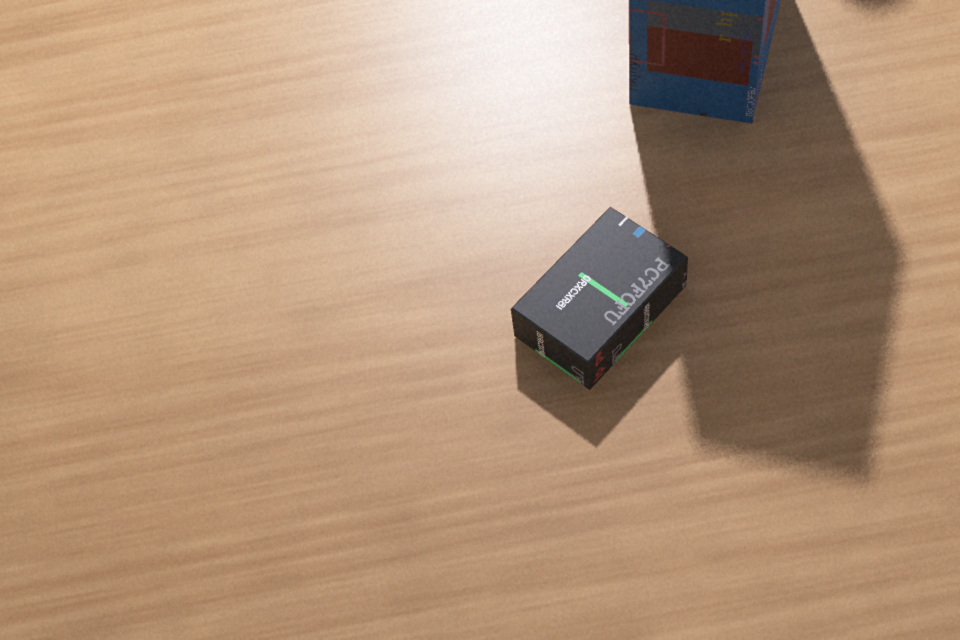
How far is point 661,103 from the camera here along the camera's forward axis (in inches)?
30.19

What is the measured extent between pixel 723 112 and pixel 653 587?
25.2 cm

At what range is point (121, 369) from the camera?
0.721 meters

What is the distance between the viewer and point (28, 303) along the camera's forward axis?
746 mm

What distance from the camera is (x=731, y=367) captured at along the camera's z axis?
69.3 cm

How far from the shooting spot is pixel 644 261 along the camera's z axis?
69.5 centimetres

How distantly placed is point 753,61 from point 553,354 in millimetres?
172

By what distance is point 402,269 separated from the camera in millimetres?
736

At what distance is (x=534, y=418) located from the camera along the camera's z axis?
2.259ft

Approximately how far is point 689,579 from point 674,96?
25.1 cm

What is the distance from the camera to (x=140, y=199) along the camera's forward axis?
2.534 ft

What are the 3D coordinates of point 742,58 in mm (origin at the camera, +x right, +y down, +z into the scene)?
(125, -125, 722)

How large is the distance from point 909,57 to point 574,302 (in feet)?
0.770

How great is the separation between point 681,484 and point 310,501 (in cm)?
16.5

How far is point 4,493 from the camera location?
0.693m

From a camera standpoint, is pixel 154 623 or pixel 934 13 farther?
pixel 934 13

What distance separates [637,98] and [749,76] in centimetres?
6.3

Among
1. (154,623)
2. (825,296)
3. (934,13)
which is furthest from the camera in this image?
(934,13)

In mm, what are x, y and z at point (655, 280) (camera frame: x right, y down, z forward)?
(80, -18, 689)

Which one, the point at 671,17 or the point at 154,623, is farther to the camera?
the point at 671,17

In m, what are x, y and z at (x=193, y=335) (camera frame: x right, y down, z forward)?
(-0.138, 0.007, 0.728)

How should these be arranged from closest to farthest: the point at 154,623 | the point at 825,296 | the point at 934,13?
1. the point at 154,623
2. the point at 825,296
3. the point at 934,13
